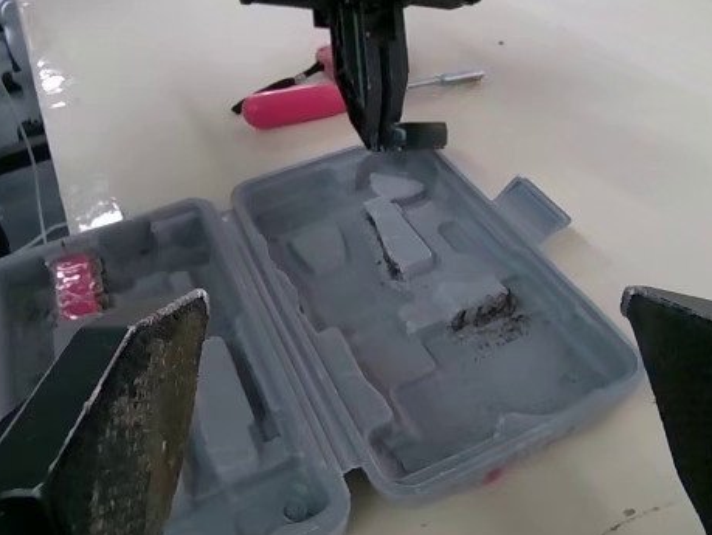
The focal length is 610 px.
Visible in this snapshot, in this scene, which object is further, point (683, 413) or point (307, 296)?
point (307, 296)

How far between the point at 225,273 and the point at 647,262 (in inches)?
7.96

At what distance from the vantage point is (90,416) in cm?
6.2

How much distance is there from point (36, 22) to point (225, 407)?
499 millimetres

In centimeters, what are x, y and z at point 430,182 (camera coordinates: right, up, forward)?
(3.9, 4.5, 32.4)

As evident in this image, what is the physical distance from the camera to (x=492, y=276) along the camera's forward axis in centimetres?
27.3

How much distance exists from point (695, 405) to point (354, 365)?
172 mm

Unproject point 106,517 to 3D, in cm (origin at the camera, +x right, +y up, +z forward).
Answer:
(-2.6, -2.6, 6.4)

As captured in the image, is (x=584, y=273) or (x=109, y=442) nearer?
(x=109, y=442)

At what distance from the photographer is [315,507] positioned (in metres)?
0.207

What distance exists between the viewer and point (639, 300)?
9.5 cm

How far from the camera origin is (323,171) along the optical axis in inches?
13.17

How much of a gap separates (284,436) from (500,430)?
3.13 inches

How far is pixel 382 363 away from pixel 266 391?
0.159 ft

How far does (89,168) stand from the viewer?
15.37 inches

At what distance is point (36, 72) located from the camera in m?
0.498

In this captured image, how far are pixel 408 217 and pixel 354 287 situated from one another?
5.1 centimetres

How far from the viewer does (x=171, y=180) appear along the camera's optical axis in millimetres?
369

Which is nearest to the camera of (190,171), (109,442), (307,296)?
(109,442)

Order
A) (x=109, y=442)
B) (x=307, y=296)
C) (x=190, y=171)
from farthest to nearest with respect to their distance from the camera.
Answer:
1. (x=190, y=171)
2. (x=307, y=296)
3. (x=109, y=442)

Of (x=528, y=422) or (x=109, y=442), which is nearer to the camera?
(x=109, y=442)

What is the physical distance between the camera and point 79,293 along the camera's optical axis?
0.286 metres

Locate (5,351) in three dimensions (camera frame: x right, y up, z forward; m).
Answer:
(-0.157, -0.037, 0.270)
